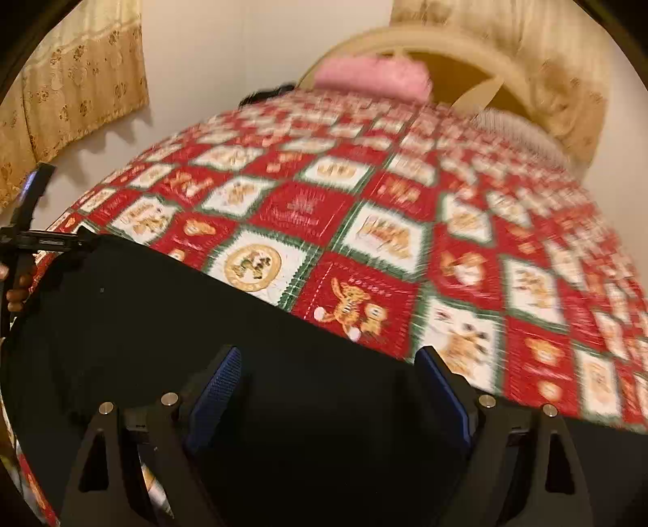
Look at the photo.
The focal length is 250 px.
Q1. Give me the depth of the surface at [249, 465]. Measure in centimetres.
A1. 11.5 cm.

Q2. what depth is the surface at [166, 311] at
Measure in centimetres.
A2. 18.3 cm.

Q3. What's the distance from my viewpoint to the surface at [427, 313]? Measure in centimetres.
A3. 19.1 cm.

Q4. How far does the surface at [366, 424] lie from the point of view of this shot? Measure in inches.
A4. 5.3 in.

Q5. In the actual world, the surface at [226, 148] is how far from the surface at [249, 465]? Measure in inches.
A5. 20.4 in.

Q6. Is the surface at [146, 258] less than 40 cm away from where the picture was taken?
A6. Yes.

